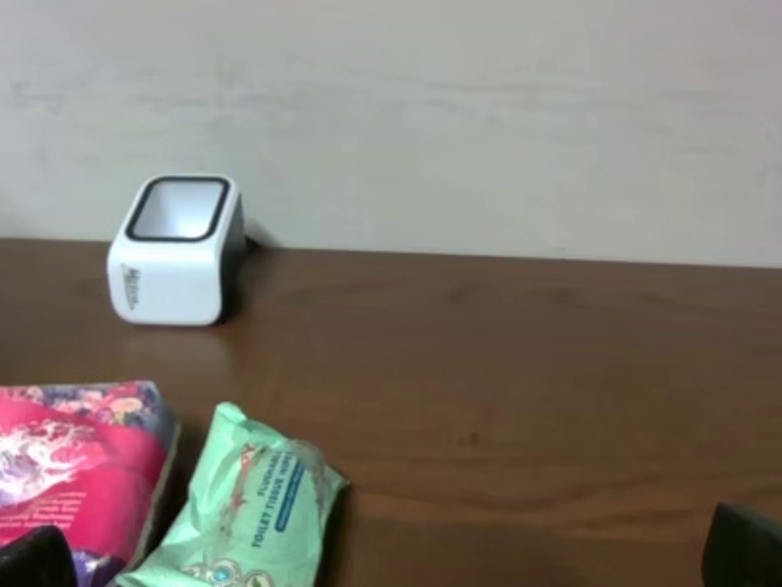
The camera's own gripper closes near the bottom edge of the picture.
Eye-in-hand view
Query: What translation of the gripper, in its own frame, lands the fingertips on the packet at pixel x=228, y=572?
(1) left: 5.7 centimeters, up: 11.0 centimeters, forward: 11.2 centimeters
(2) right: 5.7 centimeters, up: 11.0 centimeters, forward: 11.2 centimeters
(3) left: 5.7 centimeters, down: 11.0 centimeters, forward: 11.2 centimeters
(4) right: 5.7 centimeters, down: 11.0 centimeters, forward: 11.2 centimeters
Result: 3
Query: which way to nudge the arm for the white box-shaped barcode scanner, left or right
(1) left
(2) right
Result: 1
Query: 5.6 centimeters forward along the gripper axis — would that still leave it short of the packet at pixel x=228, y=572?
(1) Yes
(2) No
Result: 1
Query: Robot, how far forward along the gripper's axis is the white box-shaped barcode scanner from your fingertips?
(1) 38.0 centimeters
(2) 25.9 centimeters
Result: 1
